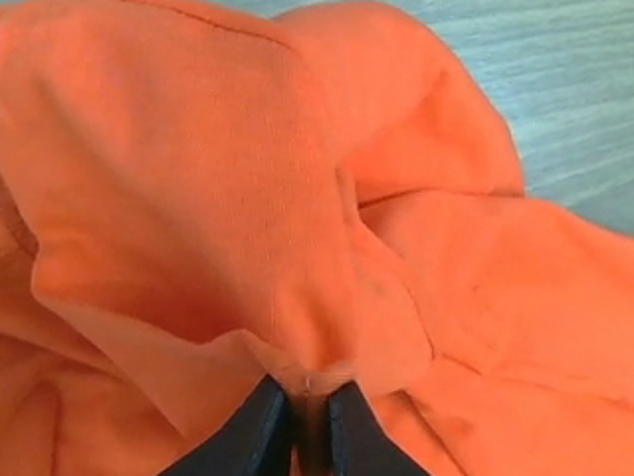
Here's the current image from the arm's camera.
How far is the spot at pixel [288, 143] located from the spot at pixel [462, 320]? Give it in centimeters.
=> 11.5 cm
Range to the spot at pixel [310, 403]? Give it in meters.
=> 0.136 m
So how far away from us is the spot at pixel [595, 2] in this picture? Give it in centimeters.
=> 29.6 cm
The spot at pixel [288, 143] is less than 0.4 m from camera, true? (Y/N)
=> Y
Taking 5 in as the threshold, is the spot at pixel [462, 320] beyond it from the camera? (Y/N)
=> Y
